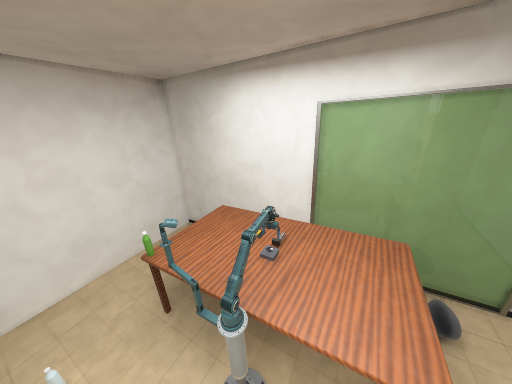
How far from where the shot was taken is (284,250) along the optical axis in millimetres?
1802

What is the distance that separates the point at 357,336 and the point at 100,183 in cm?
324.2

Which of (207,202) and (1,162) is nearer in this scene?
(1,162)

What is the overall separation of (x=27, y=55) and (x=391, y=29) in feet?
11.24

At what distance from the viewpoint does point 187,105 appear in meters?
2.99

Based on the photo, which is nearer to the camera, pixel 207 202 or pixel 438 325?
pixel 438 325

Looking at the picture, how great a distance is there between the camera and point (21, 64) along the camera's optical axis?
1848 millimetres

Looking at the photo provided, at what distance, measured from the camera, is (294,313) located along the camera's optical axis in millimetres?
1217

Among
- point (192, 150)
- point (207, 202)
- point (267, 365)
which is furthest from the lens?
point (207, 202)

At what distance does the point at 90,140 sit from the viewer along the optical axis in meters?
2.39

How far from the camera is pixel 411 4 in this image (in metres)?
1.32

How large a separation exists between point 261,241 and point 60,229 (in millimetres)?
2459

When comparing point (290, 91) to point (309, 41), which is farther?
point (290, 91)

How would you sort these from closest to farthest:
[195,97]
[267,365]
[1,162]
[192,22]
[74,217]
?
[192,22]
[267,365]
[1,162]
[74,217]
[195,97]

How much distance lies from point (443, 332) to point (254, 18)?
9.958ft

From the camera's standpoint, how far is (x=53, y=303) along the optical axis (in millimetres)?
2293

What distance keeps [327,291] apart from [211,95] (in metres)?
2.79

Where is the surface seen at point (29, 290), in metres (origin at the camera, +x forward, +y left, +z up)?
(2.101, 2.567, -1.116)

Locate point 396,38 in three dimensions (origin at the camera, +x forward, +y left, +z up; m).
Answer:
(1.615, -1.224, 1.337)

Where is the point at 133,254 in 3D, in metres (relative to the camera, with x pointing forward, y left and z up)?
(3.075, 2.032, -1.036)

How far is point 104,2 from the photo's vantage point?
1.11 meters

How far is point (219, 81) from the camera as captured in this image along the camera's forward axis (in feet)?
8.44

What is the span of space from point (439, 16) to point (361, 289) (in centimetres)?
220.5
